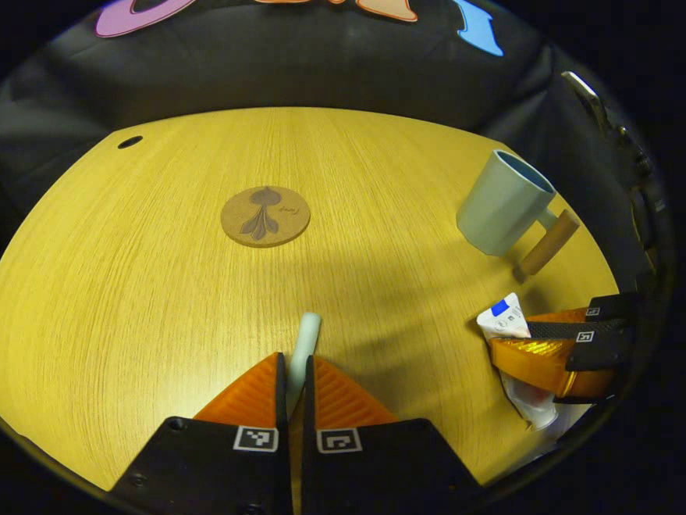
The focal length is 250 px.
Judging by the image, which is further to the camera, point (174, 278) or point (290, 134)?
point (290, 134)

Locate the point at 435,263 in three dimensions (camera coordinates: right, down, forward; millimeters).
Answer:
(85, 6, 218)

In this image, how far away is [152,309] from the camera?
0.136 m

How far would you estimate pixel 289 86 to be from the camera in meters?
0.403

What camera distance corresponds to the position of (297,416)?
111mm

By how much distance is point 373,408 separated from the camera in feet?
0.290

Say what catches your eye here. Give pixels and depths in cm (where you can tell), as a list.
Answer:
- pale green toothbrush (306, 341): 14.3 cm
- tube (502, 317): 15.9 cm
- yellow wooden table (128, 287): 14.0 cm
- metal fitting (588, 99)
- round cork coaster (266, 217): 20.3 cm

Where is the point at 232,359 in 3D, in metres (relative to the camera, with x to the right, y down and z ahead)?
(-0.066, 0.072, 0.131)

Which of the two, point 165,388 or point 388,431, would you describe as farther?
point 165,388

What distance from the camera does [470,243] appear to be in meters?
0.245

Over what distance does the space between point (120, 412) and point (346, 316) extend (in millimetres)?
180

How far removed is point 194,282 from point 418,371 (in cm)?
17.4

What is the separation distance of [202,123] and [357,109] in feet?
1.146

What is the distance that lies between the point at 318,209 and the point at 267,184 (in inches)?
2.61

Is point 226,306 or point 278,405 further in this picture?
point 226,306

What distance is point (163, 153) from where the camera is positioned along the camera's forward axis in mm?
264

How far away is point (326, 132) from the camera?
36.4 centimetres

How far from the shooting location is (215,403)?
0.078 metres
